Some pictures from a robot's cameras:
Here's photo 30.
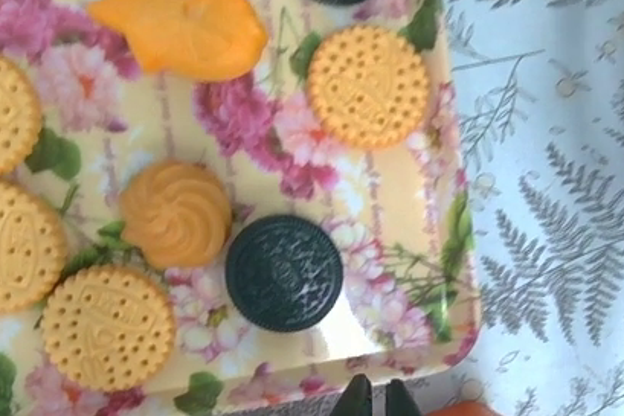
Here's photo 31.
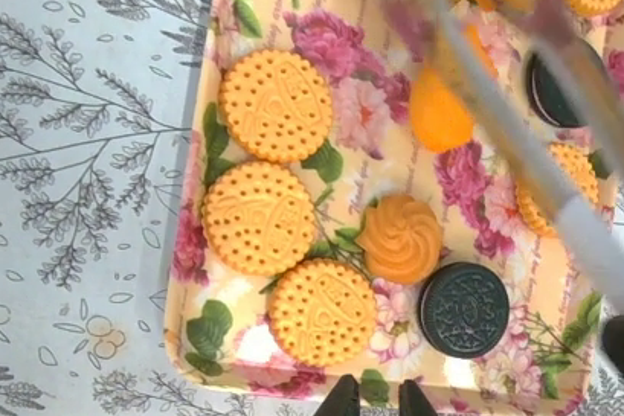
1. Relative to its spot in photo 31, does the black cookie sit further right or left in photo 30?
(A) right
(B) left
(B) left
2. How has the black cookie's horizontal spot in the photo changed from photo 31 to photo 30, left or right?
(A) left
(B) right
(A) left
